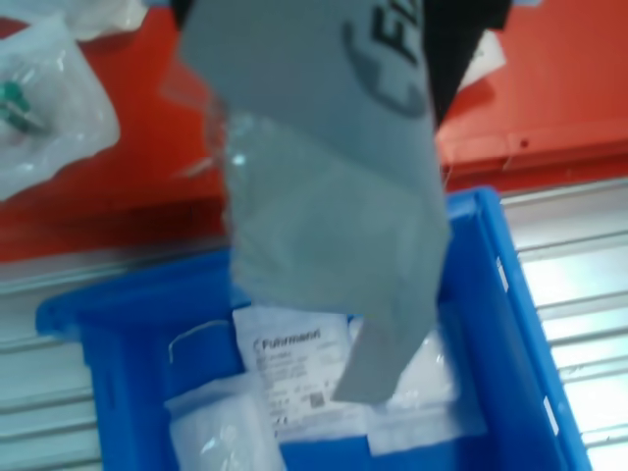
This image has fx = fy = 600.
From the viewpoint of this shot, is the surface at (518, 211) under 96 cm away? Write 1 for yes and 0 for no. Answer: 1
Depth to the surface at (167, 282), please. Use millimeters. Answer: About 291 mm.
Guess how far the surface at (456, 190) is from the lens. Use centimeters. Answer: Approximately 38.0 cm.
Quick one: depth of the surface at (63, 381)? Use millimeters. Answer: The surface at (63, 381) sits about 399 mm away.
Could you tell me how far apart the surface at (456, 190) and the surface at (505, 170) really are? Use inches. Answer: It comes to 1.3 in.
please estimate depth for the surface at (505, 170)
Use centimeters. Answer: 36.8 cm from the camera.
